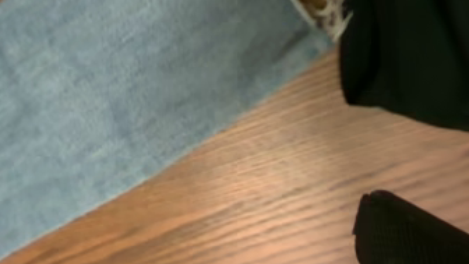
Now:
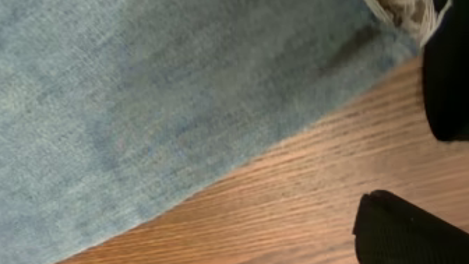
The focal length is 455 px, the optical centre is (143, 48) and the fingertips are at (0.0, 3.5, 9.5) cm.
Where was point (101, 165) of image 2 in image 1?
[117, 133]
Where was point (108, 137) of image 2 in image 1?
[125, 111]
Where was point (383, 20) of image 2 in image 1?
[311, 24]
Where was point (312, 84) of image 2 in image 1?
[268, 67]
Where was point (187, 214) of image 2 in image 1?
[180, 172]
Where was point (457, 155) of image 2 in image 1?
[363, 119]
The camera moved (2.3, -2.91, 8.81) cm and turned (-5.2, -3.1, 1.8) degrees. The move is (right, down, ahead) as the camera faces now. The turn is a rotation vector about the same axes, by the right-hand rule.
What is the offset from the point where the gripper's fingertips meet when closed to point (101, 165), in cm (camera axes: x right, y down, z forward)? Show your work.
Same point in image 1: (117, 133)
Lens distortion: small
With the camera's turn undone = (117, 133) rotated by (5.2, 3.1, -1.8) degrees = (144, 91)
Parallax in y = 91 − 165 = -74 px
Pixels from centre = 91 − 48 = 43 px
Depth = (focal length × move down − pixels from centre × move ahead) / parallax = (455 × (-2.91) − 43 × 8.81) / (-74) = (-1324.05 − 378.83) / (-74) = -1702.88 / (-74) = 23.0 cm
Right of the camera = (x − centre x) × depth / focal length = (101 − 143) × 23.0 / 455 = -2.1 cm
Down from the camera = (y − centre y) × depth / focal length = (165 − 48) × 23.0 / 455 = 5.9 cm
Offset = (right, down, depth) − fingertips = (-2.1, 5.9, 23.0) − (0.0, 3.5, 9.5) = (-2.1, 2.4, 13.5) cm
Between the fingers? no
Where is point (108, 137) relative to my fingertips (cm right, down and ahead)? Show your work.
Same point in image 1: (125, 111)
Lens distortion: small
With the camera's turn undone = (125, 111) rotated by (5.2, 3.1, -1.8) degrees = (151, 69)
Parallax in y = 69 − 137 = -68 px
Pixels from centre = 69 − 48 = 21 px
Depth = (focal length × move down − pixels from centre × move ahead) / parallax = (455 × (-2.91) − 21 × 8.81) / (-68) = (-1324.05 − 185.01) / (-68) = -1509.06 / (-68) = 22.2 cm
Right of the camera = (x − centre x) × depth / focal length = (108 − 143) × 22.2 / 455 = -1.7 cm
Down from the camera = (y − centre y) × depth / focal length = (137 − 48) × 22.2 / 455 = 4.3 cm
Offset = (right, down, depth) − fingertips = (-1.7, 4.3, 22.2) − (0.0, 3.5, 9.5) = (-1.7, 0.8, 12.7) cm
Between the fingers? no
